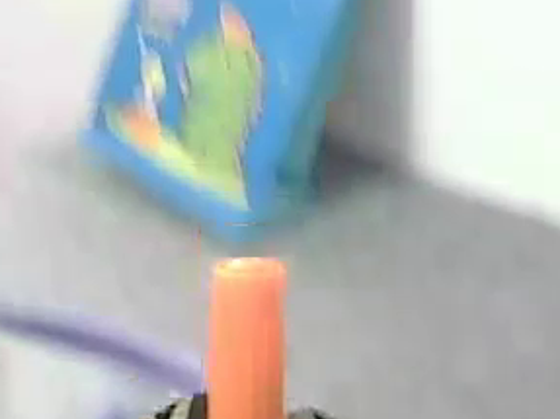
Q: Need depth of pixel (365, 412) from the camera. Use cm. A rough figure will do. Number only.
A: 45
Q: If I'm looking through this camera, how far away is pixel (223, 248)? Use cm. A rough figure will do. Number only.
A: 59
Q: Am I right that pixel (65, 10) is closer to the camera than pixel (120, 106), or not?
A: no
